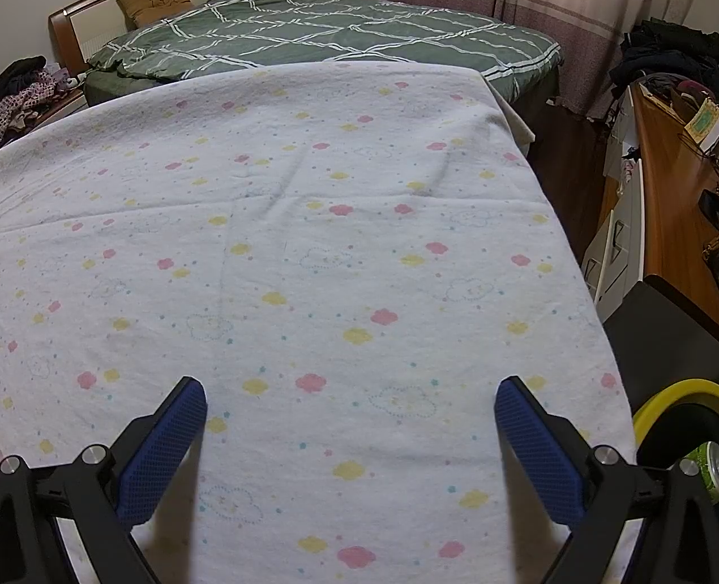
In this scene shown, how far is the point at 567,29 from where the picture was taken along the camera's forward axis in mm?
1532

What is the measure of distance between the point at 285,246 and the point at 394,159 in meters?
0.082

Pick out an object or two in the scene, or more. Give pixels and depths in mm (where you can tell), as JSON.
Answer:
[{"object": "green can", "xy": [711, 469]}, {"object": "cloth-covered worktop", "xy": [295, 231], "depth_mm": 158}]

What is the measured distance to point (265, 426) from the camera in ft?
0.353

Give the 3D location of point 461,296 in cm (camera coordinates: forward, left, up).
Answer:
(13.9, -4.2, -0.2)

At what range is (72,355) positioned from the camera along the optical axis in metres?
0.116

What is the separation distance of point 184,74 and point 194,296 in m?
1.037

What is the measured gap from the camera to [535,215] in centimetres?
16.7

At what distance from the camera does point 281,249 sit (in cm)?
15.2

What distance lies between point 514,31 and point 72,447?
1.984 metres

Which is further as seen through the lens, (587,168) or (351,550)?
(587,168)

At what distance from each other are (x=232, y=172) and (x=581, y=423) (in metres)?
0.213

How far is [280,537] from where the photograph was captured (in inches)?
3.40

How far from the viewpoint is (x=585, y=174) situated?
152.7 centimetres

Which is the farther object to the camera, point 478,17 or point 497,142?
point 478,17

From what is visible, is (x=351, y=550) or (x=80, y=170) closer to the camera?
(x=351, y=550)

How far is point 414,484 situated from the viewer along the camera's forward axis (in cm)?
9.8

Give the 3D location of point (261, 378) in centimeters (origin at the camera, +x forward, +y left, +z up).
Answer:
(11.7, 3.4, -3.1)
